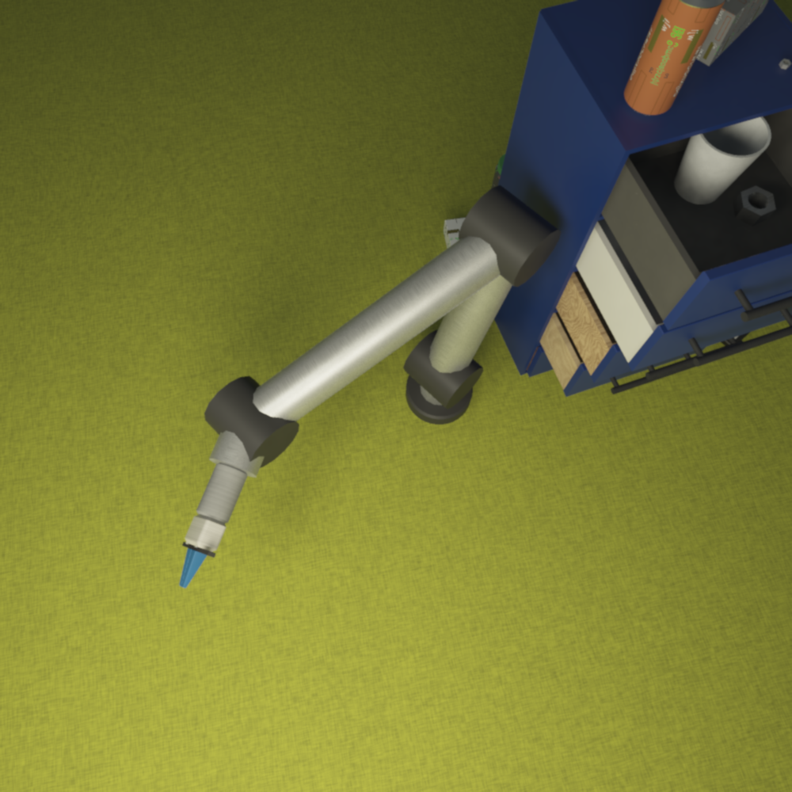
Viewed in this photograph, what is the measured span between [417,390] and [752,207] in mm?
590

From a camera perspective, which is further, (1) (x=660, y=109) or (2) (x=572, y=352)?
(2) (x=572, y=352)

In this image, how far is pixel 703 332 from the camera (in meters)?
0.81

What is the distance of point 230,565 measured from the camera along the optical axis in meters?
1.09

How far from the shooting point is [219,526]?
887 mm

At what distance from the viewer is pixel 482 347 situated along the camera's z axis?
4.120ft

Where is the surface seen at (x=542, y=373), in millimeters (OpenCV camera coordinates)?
(273, -42, 1237)

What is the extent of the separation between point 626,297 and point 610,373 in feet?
0.55

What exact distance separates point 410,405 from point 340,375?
0.30 metres

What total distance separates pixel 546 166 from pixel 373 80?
2.600 feet

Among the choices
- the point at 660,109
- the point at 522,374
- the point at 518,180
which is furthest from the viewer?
the point at 522,374

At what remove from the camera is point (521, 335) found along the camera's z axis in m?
1.17

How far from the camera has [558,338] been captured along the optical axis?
1.05 metres

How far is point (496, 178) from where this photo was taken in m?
1.28

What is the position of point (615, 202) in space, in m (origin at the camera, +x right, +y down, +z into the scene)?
(0.255, -0.225, 0.773)

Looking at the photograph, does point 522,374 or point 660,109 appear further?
point 522,374

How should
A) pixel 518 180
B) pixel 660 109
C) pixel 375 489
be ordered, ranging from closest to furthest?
pixel 660 109 → pixel 518 180 → pixel 375 489

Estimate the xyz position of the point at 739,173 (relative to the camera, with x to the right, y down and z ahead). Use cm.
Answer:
(39.1, -25.4, 75.7)

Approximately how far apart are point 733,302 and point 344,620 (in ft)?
2.39

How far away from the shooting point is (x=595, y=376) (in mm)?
961

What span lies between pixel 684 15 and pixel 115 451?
40.88 inches

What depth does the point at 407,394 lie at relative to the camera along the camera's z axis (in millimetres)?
1182

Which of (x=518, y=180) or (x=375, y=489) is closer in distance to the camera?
(x=518, y=180)
